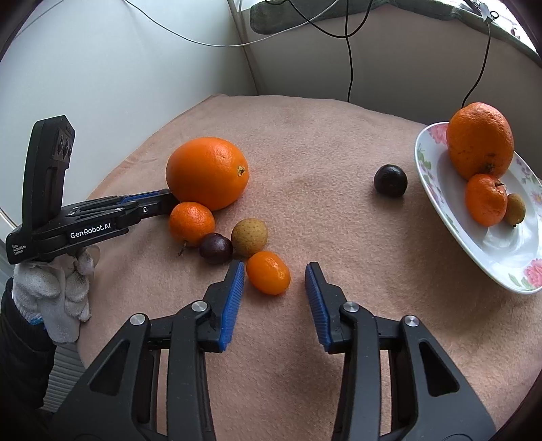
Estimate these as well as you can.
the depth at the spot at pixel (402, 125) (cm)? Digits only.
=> 19.8
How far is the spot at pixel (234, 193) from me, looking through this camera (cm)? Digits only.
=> 16.5
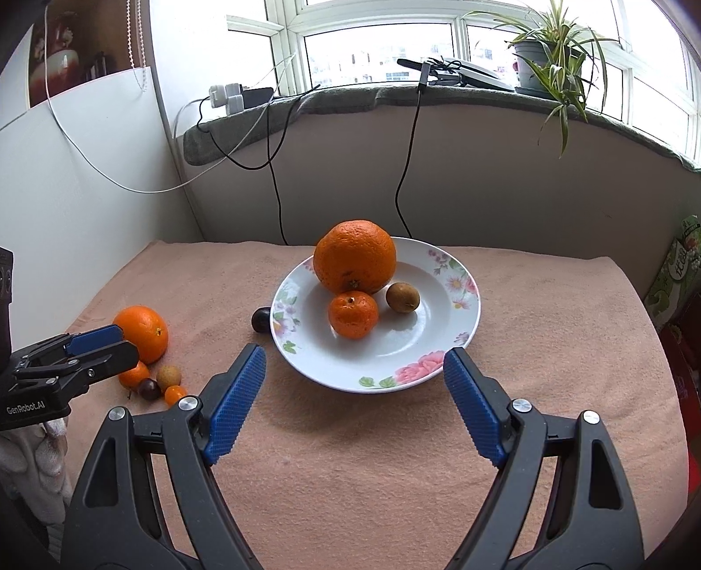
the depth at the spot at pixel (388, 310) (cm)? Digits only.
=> 25.0
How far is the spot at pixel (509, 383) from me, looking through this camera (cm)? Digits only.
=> 17.6
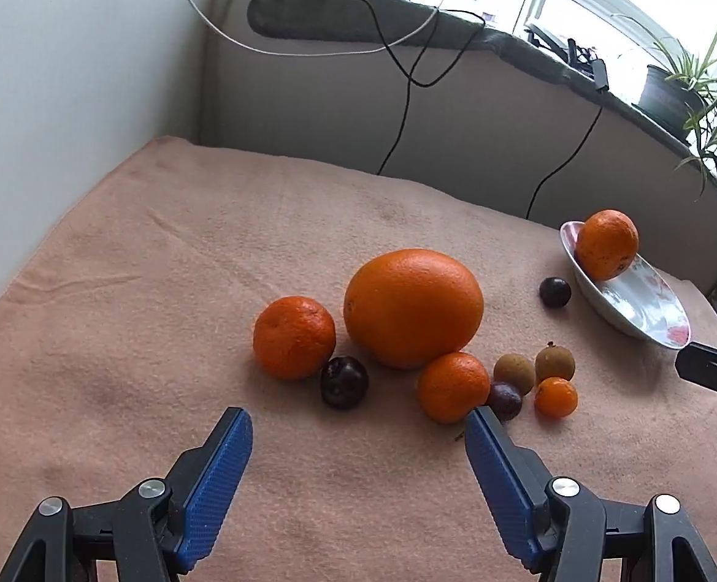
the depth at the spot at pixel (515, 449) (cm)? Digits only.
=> 8.6
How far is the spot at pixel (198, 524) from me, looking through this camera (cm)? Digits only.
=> 6.8
